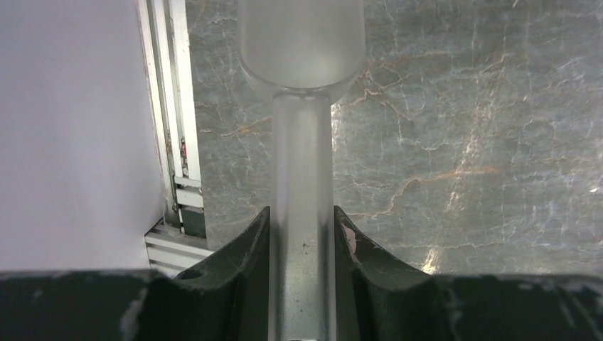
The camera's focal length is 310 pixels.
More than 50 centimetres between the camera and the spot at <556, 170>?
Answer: nope
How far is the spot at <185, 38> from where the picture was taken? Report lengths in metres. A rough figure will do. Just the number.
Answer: 0.28
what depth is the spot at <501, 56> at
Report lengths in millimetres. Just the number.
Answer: 233
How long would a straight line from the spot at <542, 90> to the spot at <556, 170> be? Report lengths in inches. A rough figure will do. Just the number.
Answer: 3
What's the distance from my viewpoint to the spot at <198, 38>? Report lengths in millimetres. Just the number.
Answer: 274
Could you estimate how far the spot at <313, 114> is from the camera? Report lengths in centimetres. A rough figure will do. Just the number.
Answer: 12
